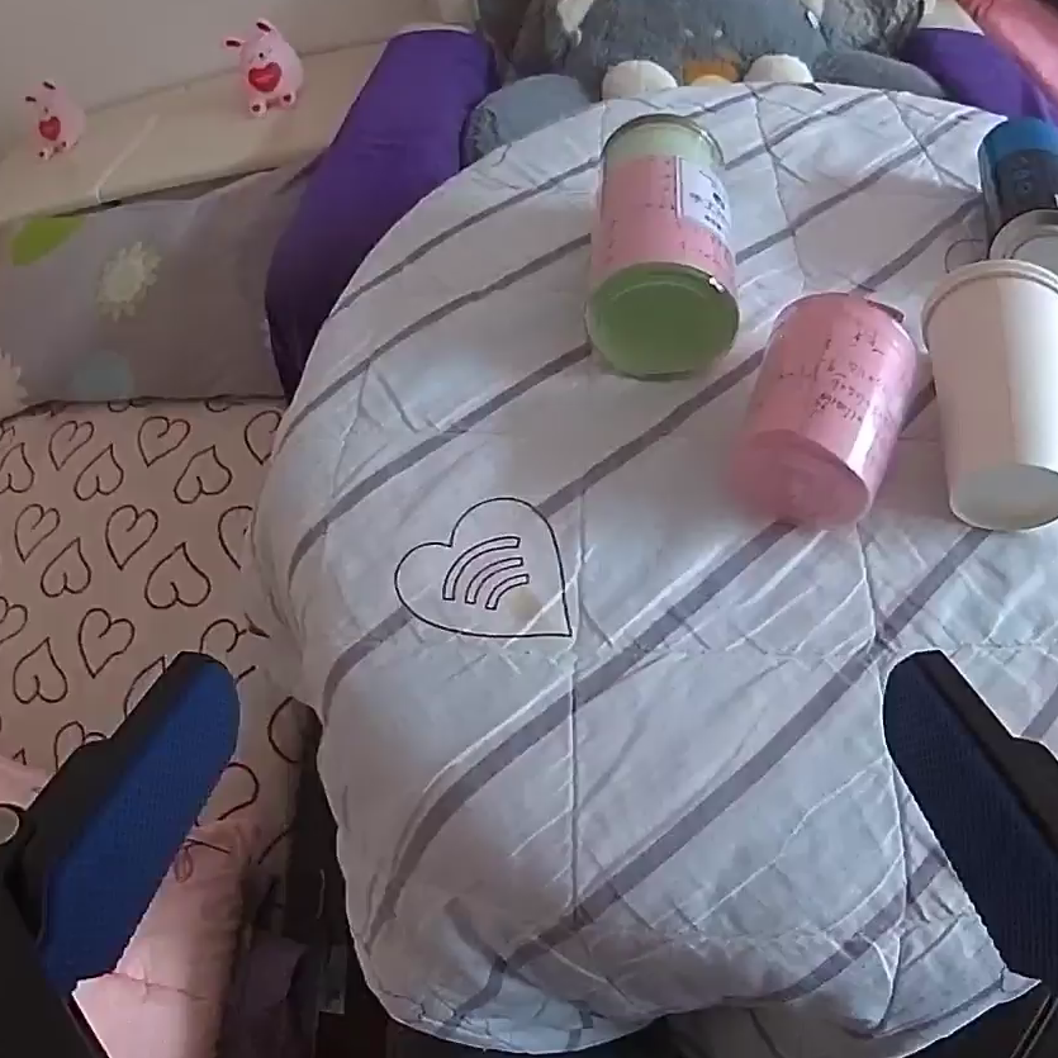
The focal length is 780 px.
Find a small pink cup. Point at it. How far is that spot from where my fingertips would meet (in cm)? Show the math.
Where the fingertips would meet: at (554, 638), depth ≈ 13.1 cm
Small pink cup: at (819, 404), depth ≈ 26.1 cm
Forward = object depth - fingertip depth = 26.1 - 13.1 = 13.0 cm
Right of the fingertips ≈ 9.2 cm
Down from the fingertips ≈ -4.5 cm
Distance = √(forward² + right² + down²) = √(13.0² + 9.2² + (-4.5)²) = 16.5 cm
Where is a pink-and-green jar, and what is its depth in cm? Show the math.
Pixel: (662, 260)
Opposite edges: (591, 247), (730, 247)
Apparent size = 730 - 591 = 139 px
Physical size ≈ 6.0 cm
Depth = focal length × physical size / apparent size = 780 × 6.0 / 139 = 33.7 cm
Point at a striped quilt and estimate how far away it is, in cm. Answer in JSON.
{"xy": [700, 716], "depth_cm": 25.0}
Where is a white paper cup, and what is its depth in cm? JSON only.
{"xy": [1005, 390], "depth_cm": 26.0}
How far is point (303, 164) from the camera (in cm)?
101.9
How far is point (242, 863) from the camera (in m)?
0.558
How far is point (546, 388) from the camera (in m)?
0.353
